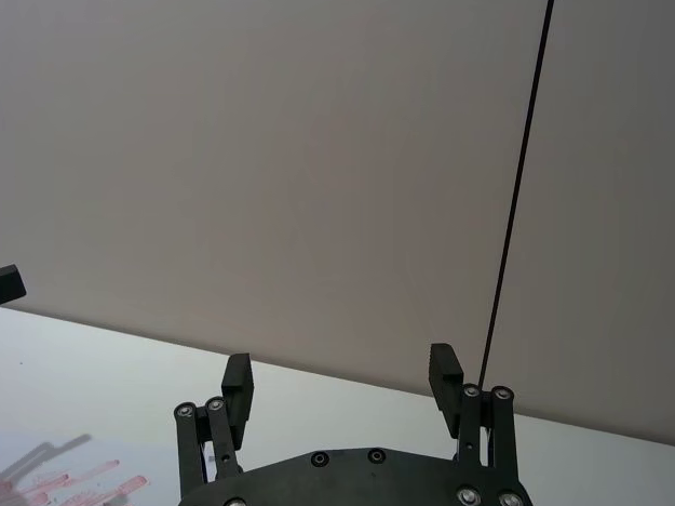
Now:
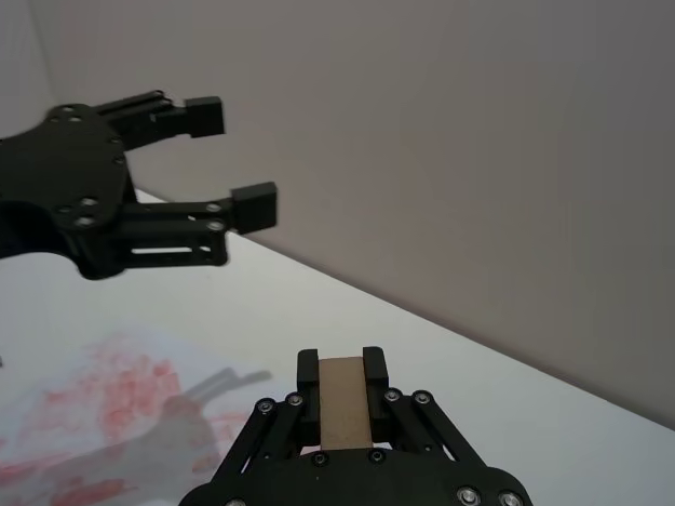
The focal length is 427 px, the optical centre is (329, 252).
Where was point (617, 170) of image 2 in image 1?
[325, 216]
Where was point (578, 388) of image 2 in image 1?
[357, 383]
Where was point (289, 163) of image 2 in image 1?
[98, 246]
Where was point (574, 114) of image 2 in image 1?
[289, 182]
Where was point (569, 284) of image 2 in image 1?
[326, 303]
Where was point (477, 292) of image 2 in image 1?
[270, 325]
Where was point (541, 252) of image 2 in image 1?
[301, 283]
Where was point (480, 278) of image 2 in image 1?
[268, 313]
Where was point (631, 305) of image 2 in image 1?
[365, 309]
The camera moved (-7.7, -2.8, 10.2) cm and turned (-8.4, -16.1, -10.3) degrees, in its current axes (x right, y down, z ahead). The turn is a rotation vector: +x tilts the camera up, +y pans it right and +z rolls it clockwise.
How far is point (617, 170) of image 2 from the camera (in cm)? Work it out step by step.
In image 1: (325, 216)
Lens distortion: small
Corrected for the turn = (325, 216) rotated by (8.4, 16.1, 10.3) degrees = (462, 160)
Disparity in x = 462 - 617 = -155 px
Pixels from centre = 462 - 329 = 133 px
Depth = (focal length * move right - pixels from centre * move ahead) / disparity = (427 * (-7.7) - 133 * 10.2) / (-155) = (-3287.9 - 1356.6) / (-155) = -4644.5 / (-155) = 30.0 cm
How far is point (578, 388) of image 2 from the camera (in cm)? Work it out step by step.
In image 1: (357, 383)
Lens distortion: small
Corrected for the turn = (357, 383) rotated by (8.4, 16.1, 10.3) degrees = (460, 336)
Disparity in x = 460 - 578 = -118 px
Pixels from centre = 460 - 329 = 131 px
Depth = (focal length * move right - pixels from centre * move ahead) / disparity = (427 * (-7.7) - 131 * 10.2) / (-118) = (-3287.9 - 1336.2) / (-118) = -4624.1 / (-118) = 39.2 cm
